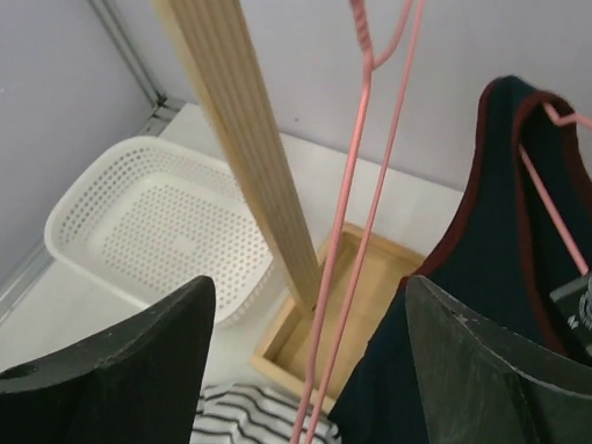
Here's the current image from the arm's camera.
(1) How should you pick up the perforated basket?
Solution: Grip it gently by its rim and keep it level as you lift.
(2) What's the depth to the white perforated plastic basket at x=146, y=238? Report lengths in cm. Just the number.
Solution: 75.8
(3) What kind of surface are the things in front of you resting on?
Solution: They are on a plain white surface beside a pale wall.
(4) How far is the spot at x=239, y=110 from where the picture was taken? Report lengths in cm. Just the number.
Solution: 30.2
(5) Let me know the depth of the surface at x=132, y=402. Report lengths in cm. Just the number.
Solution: 8.4
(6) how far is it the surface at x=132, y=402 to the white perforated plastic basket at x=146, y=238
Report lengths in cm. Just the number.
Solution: 70.8
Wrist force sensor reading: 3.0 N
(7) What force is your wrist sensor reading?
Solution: 3.0 N
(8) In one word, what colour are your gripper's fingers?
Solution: Black
